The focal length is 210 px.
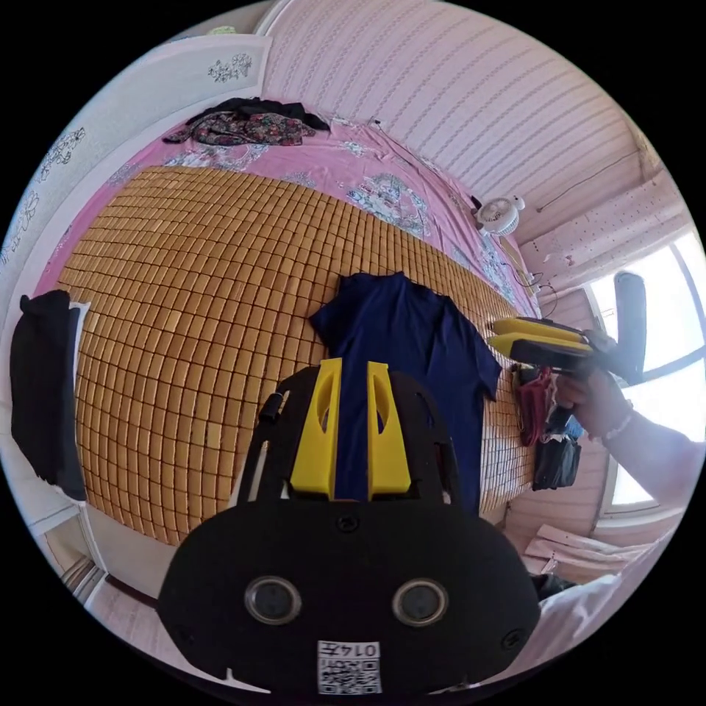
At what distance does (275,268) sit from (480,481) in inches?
35.25

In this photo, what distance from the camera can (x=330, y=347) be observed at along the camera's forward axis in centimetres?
43.8

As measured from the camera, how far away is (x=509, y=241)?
140.3 cm

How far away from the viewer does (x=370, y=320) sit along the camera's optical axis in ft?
1.639

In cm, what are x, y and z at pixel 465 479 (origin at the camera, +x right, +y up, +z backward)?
(34.1, -36.7, -52.4)

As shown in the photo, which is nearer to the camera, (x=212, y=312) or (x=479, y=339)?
(x=212, y=312)

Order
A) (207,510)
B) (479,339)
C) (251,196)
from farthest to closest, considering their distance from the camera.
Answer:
(479,339) > (251,196) > (207,510)

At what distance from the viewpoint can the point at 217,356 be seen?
1.134 feet

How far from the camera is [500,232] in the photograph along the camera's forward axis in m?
1.000

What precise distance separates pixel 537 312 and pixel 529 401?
3.397 feet

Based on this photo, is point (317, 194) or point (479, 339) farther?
point (479, 339)

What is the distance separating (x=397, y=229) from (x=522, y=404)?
0.895m

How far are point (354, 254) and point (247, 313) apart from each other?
1.128ft

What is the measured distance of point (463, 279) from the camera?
2.574 ft

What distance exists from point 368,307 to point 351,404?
0.237 m

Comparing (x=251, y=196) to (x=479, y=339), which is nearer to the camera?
(x=251, y=196)

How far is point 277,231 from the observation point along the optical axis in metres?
0.462

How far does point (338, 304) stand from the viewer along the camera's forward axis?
45.8 centimetres

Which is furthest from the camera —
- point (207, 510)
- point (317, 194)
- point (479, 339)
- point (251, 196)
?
point (479, 339)

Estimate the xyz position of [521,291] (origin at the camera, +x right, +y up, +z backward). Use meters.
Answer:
(1.211, 0.496, -1.162)

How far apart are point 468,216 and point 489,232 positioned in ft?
0.590

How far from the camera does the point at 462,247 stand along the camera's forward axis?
876 millimetres

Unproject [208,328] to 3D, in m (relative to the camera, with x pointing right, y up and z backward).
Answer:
(-0.291, 0.063, -0.349)
